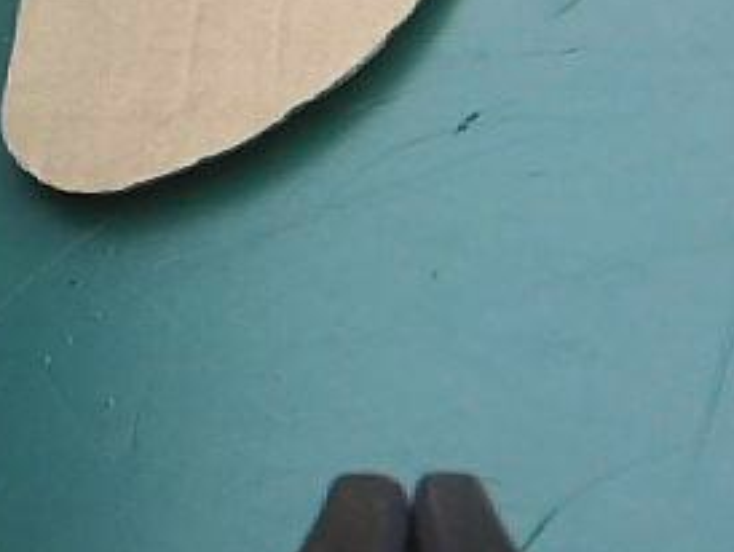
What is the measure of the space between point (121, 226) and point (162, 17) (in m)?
0.046

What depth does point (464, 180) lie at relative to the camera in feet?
0.832

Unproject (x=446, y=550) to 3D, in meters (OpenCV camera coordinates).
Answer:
(0.006, 0.021, 0.102)

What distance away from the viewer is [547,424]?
0.235 metres

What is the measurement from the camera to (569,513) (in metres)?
0.229

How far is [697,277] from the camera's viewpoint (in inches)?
9.60

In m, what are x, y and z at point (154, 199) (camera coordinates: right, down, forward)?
(-0.041, -0.015, 0.255)

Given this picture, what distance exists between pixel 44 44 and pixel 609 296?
12.3 centimetres

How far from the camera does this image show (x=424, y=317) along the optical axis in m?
0.244

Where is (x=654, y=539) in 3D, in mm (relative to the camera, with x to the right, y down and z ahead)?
(49, 45, 227)

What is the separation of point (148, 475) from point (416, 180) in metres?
0.074

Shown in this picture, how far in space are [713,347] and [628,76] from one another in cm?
5.8

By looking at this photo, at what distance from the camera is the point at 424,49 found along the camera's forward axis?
0.868 feet

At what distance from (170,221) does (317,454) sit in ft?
0.177

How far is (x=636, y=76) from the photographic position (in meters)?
0.260

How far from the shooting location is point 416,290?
0.806ft

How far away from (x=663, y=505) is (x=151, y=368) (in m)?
0.094

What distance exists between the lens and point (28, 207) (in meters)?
0.256
